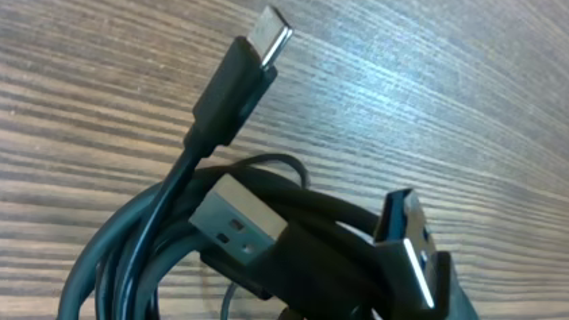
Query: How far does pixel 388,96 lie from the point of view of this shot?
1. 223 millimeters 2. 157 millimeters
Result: 1. 223 millimeters
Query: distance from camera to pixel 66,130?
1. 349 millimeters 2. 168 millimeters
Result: 2. 168 millimeters
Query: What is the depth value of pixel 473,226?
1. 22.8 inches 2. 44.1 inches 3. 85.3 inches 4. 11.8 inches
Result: 4. 11.8 inches
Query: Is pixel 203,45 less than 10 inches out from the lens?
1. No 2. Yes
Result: 2. Yes
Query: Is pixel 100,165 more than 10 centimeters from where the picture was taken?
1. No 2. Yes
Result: 2. Yes
